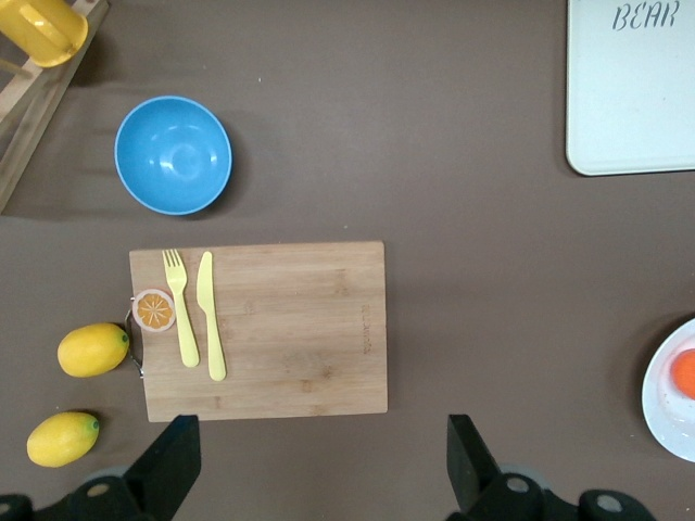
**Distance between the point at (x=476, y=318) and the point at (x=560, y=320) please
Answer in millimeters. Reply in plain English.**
Just about 120 millimeters.

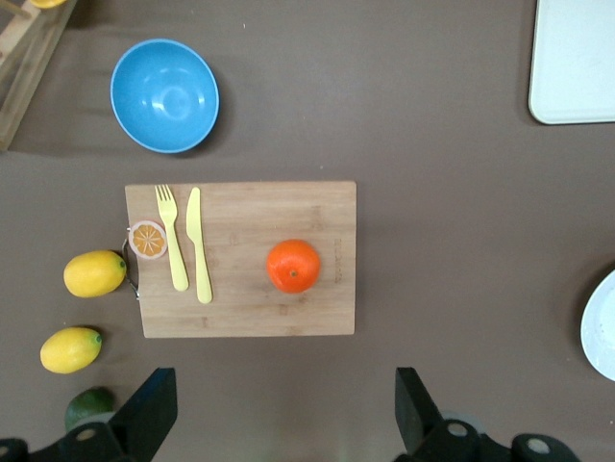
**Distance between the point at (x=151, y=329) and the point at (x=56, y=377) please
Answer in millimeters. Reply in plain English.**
Just about 193 millimeters.

